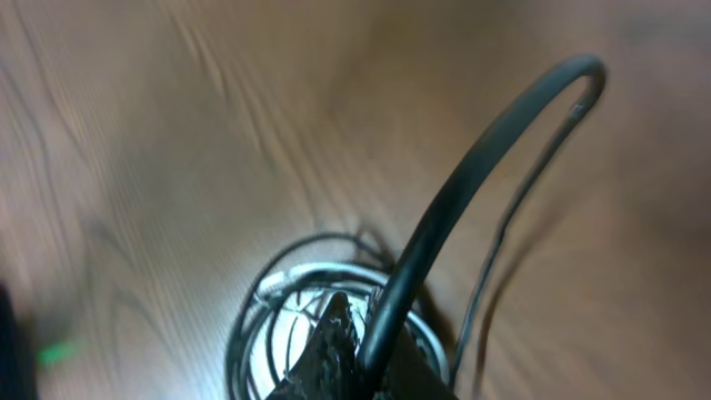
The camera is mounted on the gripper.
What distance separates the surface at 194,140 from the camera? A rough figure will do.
I'd say 0.35 m.

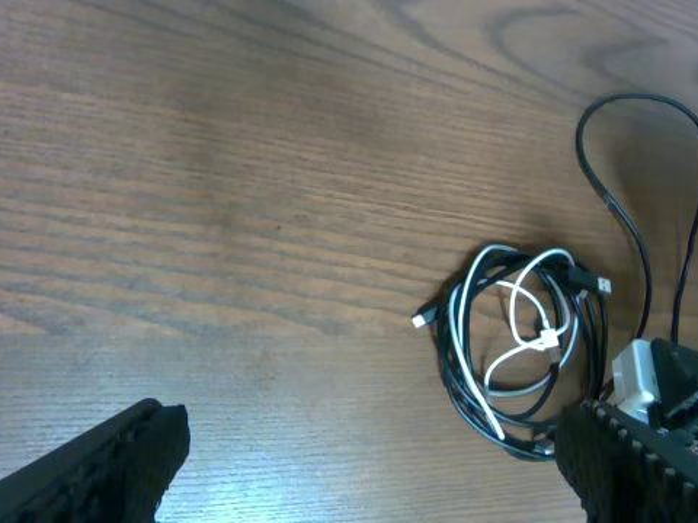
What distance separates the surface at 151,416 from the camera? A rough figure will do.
I'd say 0.08 m.

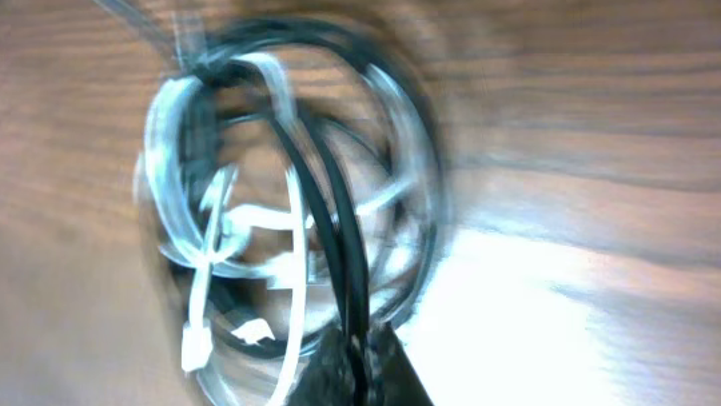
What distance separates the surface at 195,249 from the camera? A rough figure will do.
I'd say 0.21 m.

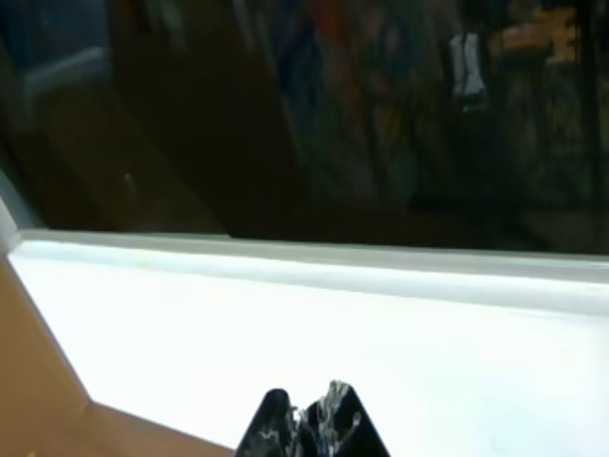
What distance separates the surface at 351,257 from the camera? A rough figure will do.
I'd say 0.63 m.

